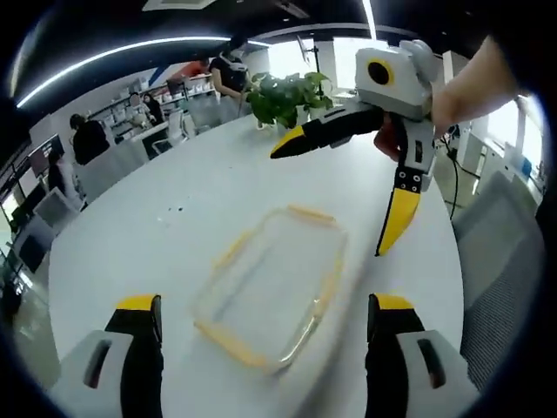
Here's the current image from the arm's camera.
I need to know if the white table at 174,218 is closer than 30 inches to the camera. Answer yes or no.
Yes
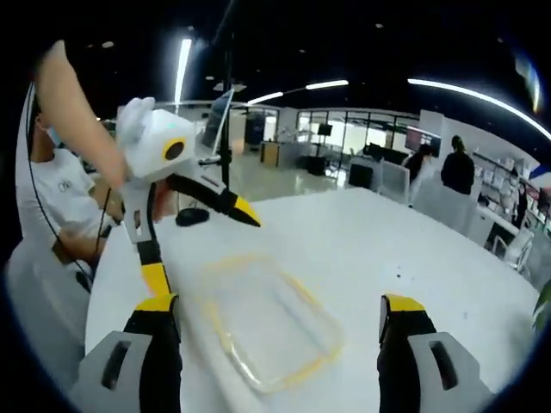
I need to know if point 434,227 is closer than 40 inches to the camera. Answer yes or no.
Yes
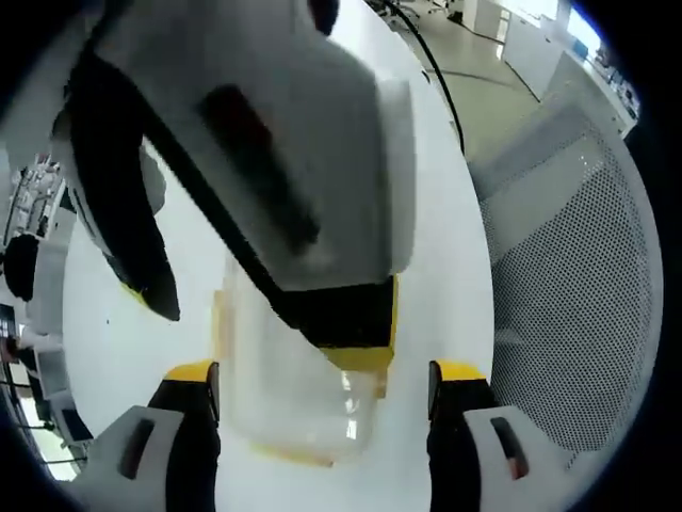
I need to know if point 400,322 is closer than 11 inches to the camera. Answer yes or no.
Yes
